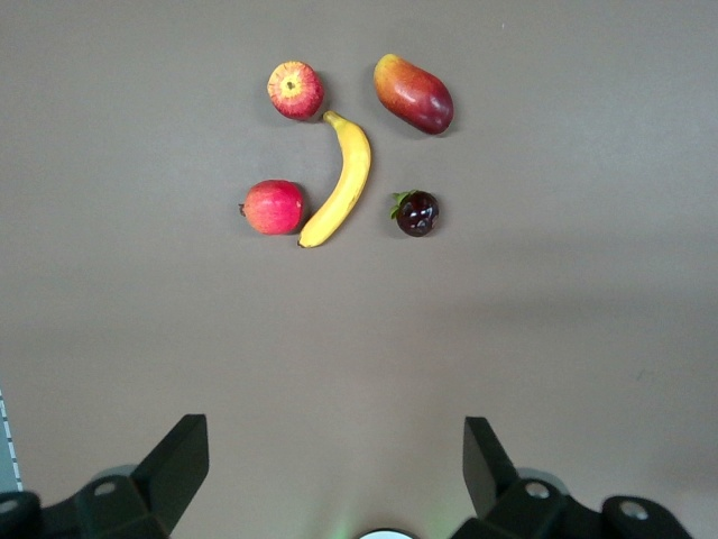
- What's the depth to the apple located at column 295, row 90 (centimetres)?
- 54.7 centimetres
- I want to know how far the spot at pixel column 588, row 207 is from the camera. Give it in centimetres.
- 59.7 centimetres
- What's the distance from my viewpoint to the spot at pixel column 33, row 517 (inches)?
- 3.8 inches
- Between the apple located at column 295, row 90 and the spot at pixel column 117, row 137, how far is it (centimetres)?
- 29.8 centimetres
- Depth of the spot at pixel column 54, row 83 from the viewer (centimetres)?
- 63.7 centimetres
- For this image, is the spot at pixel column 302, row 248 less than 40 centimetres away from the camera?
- no
